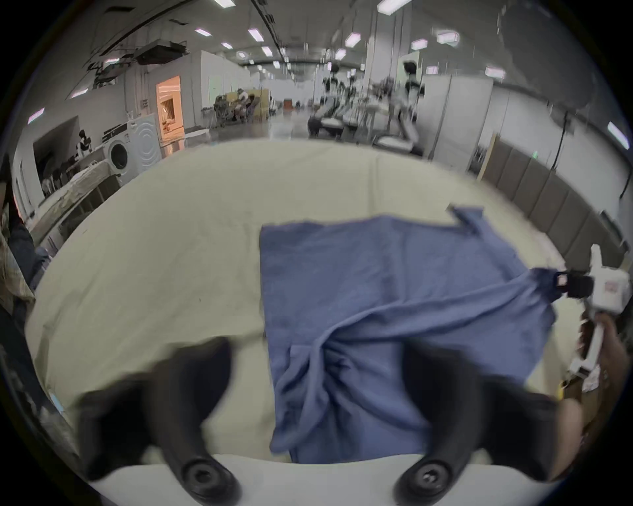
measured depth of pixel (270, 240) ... 25.3 cm
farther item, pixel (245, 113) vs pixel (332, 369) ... Pixel (245, 113)
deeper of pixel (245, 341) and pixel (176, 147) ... Pixel (176, 147)
